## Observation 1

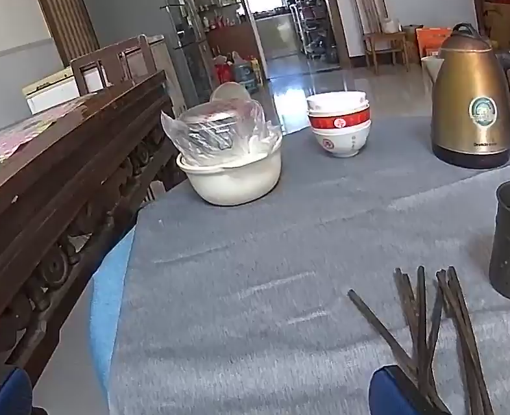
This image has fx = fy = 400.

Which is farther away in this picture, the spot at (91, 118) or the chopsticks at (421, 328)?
the spot at (91, 118)

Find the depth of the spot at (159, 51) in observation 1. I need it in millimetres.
2379 millimetres

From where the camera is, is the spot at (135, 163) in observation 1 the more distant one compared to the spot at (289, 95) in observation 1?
no

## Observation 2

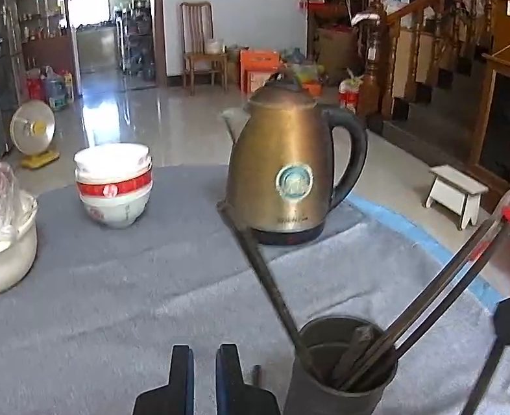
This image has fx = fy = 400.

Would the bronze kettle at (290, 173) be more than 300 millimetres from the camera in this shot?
yes

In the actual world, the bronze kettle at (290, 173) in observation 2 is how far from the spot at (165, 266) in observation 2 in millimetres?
207 millimetres

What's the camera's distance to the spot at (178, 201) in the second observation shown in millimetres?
680 millimetres

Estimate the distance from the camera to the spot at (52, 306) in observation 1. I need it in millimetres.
468 millimetres

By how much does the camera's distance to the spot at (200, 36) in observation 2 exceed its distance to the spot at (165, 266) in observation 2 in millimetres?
3718 millimetres

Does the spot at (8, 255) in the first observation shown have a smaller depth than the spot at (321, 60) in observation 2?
yes

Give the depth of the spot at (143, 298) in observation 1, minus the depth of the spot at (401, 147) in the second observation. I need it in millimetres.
-2409 millimetres

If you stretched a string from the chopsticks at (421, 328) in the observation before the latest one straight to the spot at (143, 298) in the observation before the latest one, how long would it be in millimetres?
329 millimetres

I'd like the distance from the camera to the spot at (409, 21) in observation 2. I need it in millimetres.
2901 millimetres

